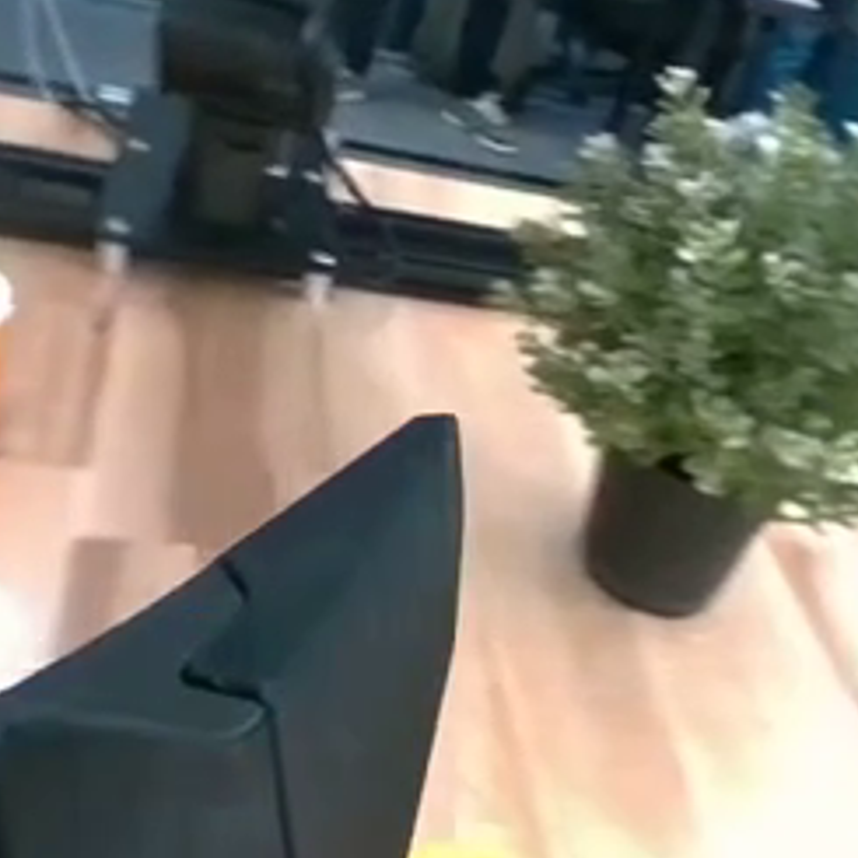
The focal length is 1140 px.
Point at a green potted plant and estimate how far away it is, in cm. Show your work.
Pixel: (761, 334)
Edge pixels: (640, 144), (850, 516)
Span in the image = √((850 − 640)² + (516 − 144)²) = 427 px
Physical span ≈ 15.6 cm
Depth = focal length × physical span ÷ span in the image = 1140 × 15.6 ÷ 427 = 41.6 cm
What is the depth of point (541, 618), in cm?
46.4
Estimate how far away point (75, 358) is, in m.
0.52
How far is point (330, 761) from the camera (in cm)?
6.9
